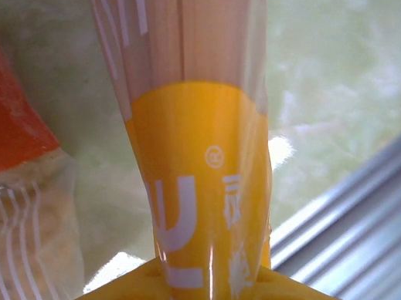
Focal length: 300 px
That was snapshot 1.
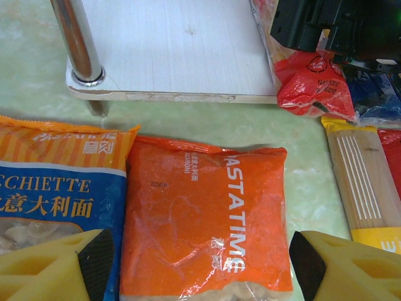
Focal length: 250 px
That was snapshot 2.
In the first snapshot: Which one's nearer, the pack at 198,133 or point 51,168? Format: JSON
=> {"estimate": "pack at 198,133"}
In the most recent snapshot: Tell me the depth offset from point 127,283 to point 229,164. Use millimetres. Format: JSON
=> {"estimate_mm": 55}
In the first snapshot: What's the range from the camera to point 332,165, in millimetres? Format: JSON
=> {"estimate_mm": 223}
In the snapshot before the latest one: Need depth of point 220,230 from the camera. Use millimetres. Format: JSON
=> {"estimate_mm": 53}
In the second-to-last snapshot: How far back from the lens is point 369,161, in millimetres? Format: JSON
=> {"estimate_mm": 233}
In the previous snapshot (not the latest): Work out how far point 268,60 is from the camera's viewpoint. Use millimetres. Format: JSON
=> {"estimate_mm": 199}
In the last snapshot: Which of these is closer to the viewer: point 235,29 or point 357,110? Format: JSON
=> {"estimate": "point 357,110"}
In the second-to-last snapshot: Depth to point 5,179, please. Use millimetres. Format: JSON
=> {"estimate_mm": 140}
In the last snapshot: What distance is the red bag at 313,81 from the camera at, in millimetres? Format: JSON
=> {"estimate_mm": 245}
